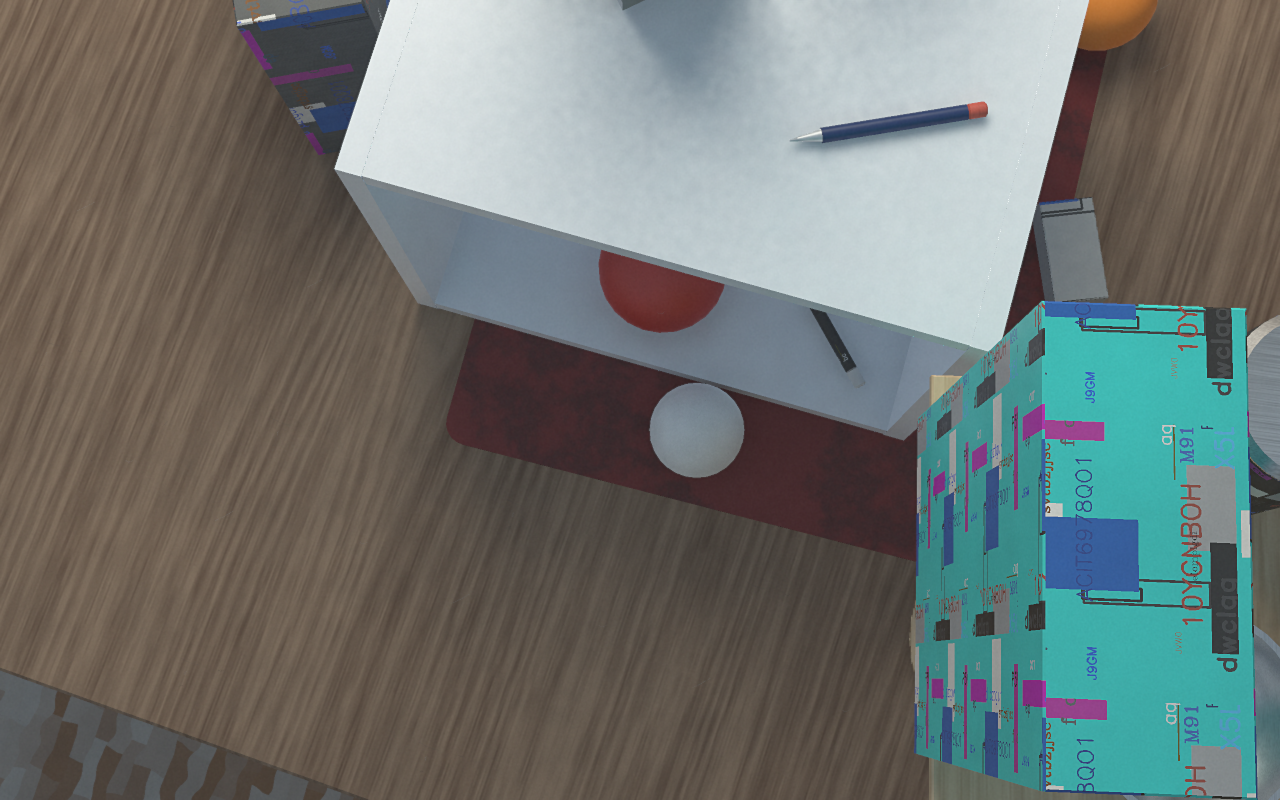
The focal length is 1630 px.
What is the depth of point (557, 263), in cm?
103.7
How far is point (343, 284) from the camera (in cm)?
104.9
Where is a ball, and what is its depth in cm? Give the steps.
Pixel: (696, 430)
Edges: (697, 383), (697, 477)
Apparent size = 477 - 383 = 94 px
Actual size ~ 5.7 cm
Distance = focal length * actual size / apparent size = 1630 * 5.7 / 94 = 98.8 cm
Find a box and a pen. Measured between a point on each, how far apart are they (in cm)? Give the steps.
Box: pixel (1069, 251), depth ~ 102.5 cm
Pen: pixel (896, 123), depth ~ 76.3 cm
Offset in the image plane ~ 15.4 cm
Depth offset = 102.5 - 76.3 = 26.2 cm
Total distance = sqrt(offset in the image plane**2 + depth offset**2) = sqrt(15.4**2 + 26.2**2) = 30.4 cm
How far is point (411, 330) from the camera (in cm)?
104.4
